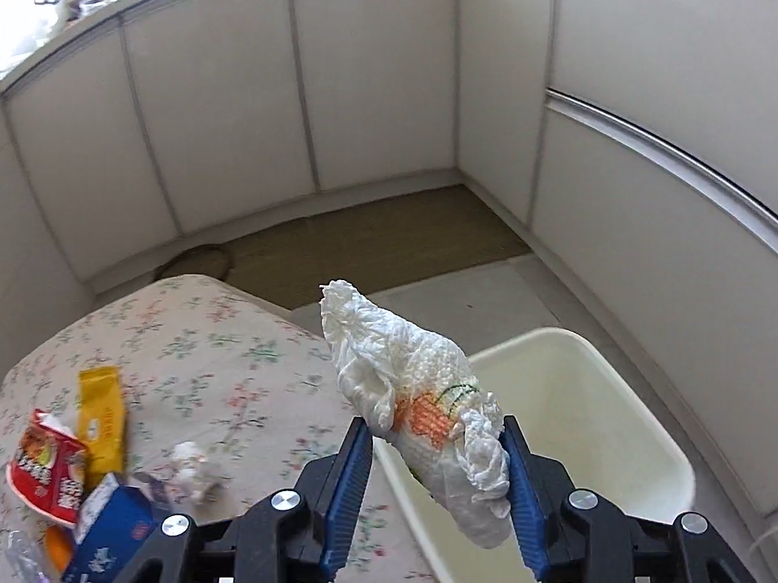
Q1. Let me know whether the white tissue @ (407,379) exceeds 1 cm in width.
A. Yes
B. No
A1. A

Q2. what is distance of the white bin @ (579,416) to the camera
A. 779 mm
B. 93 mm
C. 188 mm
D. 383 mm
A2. D

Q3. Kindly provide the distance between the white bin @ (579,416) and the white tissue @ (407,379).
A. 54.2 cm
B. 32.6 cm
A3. B

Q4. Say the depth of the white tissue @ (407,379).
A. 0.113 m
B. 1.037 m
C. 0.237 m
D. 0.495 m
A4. A

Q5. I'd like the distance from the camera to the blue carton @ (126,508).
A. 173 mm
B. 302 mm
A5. A

